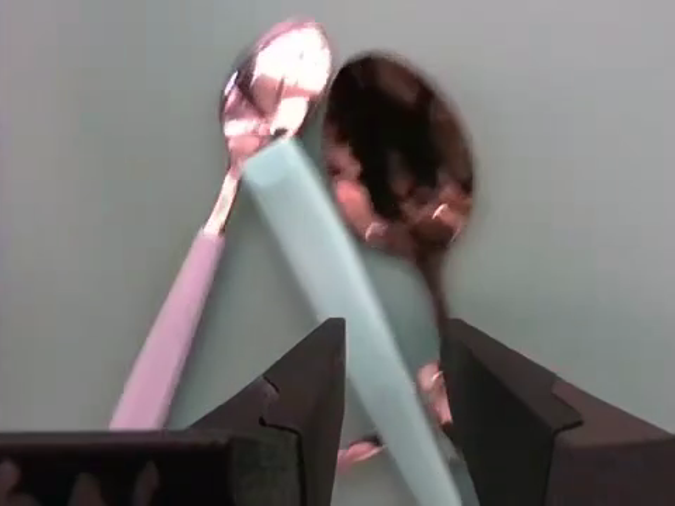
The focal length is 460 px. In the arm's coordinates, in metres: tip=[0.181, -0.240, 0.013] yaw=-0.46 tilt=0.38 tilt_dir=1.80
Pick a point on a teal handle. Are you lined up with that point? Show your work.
Teal handle: pixel (319, 241)
Where the gripper would land: (407, 319)
Offset right in the image ≈ -0.025 m
Offset up in the image ≈ 0.022 m
Image right, in the arm's axes = (cos(yaw), sin(yaw)) = (cos(-0.46), sin(-0.46)) = (0.896, -0.444)
Image up, in the arm's axes = (-sin(yaw), cos(yaw)) = (0.444, 0.896)
Move = offset right · image right + offset up · image up = -0.025 · (0.896, -0.444) + 0.022 · (0.444, 0.896) = (-0.013, 0.031) m
Target = tip + move = (0.181, -0.240) + (-0.013, 0.031) = (0.168, -0.209) m
Length of the move = √((-0.013)² + 0.031²) = 0.034 m
Lined up (within 0.02 m)? 0.034 ≥ 0.02, so no
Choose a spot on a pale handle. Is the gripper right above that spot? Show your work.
Pale handle: pixel (168, 335)
Where the gripper would land: (407, 319)
Offset right in the image ≈ -0.076 m
Offset up in the image ≈ -0.007 m
Image right, in the arm's axes = (cos(yaw), sin(yaw)) = (cos(-0.46), sin(-0.46)) = (0.896, -0.444)
Image up, in the arm's axes = (-sin(yaw), cos(yaw)) = (0.444, 0.896)
Move = offset right · image right + offset up · image up = -0.076 · (0.896, -0.444) + (-0.007) · (0.444, 0.896) = (-0.071, 0.027) m
Target = tip + move = (0.181, -0.240) + (-0.071, 0.027) = (0.110, -0.213) m
Length of the move = √((-0.071)² + 0.027²) = 0.076 m
Lined up (within 0.02 m)? 0.076 ≥ 0.02, so no
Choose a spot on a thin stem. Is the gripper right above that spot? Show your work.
Thin stem: pixel (433, 287)
Where the gripper would land: (407, 319)
Offset right in the image ≈ 0.006 m
Offset up in the image ≈ 0.010 m
Image right, in the arm's axes = (cos(yaw), sin(yaw)) = (cos(-0.46), sin(-0.46)) = (0.896, -0.444)
Image up, in the arm's axes = (-sin(yaw), cos(yaw)) = (0.444, 0.896)
Move = offset right · image right + offset up · image up = 0.006 · (0.896, -0.444) + 0.010 · (0.444, 0.896) = (0.010, 0.006) m
Target = tip + move = (0.181, -0.240) + (0.010, 0.006) = (0.191, -0.234) m
Length of the move = √(0.010² + 0.006²) = 0.012 m
Lined up (within 0.02 m)? 0.012 < 0.02, so yes
